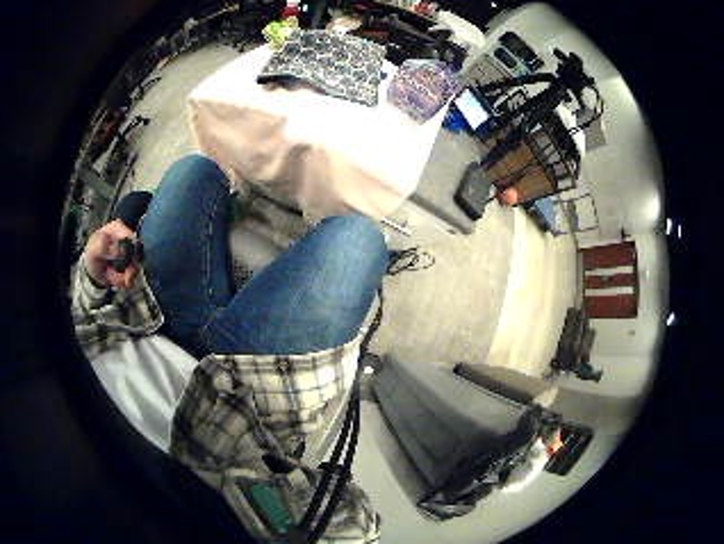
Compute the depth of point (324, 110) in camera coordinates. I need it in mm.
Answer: Around 233 mm.
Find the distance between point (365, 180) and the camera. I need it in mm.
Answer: Approximately 277 mm.
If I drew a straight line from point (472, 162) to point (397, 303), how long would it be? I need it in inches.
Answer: I get 27.1 in.
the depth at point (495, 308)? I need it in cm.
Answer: Point (495, 308) sits about 94.0 cm away.
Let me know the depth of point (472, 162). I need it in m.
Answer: Point (472, 162) sits about 0.310 m away.
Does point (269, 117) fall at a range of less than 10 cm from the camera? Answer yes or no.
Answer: no
